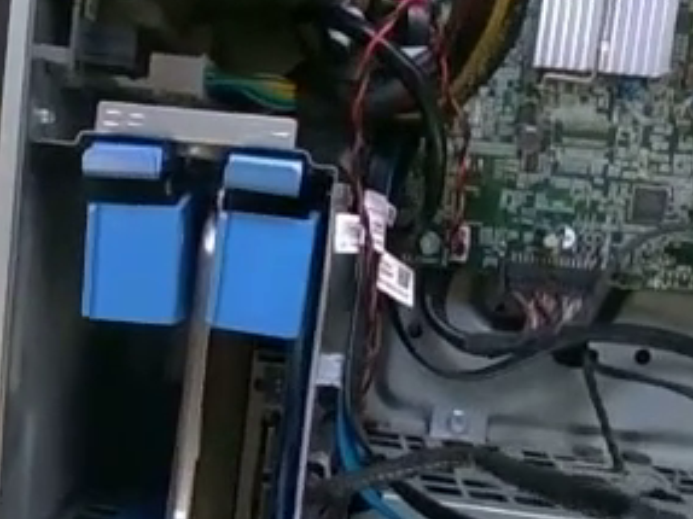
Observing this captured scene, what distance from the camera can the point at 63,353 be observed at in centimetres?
25.2

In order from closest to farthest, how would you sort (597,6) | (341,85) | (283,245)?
(283,245) → (341,85) → (597,6)

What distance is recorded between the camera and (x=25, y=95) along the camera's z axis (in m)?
0.198

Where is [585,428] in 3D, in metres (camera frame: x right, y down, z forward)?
(0.086, 0.062, 0.361)

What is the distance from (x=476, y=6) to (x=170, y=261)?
0.125m

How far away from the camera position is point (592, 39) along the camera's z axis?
341 millimetres

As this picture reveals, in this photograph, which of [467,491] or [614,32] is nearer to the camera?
[467,491]

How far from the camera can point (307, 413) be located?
0.221 metres

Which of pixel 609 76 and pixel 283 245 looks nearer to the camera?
pixel 283 245

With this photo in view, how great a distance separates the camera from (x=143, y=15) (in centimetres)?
25.4

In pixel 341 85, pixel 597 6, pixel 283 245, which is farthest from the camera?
pixel 597 6

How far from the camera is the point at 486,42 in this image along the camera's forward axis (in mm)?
283

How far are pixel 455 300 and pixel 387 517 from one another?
12.1cm

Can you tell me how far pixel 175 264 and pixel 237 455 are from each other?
0.150ft

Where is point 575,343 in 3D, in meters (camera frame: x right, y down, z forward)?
(0.076, 0.029, 0.339)

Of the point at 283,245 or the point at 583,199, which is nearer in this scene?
the point at 283,245

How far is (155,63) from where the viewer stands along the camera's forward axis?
0.837ft

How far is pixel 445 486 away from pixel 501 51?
12.7 centimetres

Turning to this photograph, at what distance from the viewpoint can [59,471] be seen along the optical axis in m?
0.261

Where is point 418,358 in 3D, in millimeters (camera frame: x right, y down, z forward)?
(25, 36, 353)

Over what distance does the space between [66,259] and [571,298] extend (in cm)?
18.1

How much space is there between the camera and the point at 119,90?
0.238 metres

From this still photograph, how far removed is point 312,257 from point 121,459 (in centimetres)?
15.1
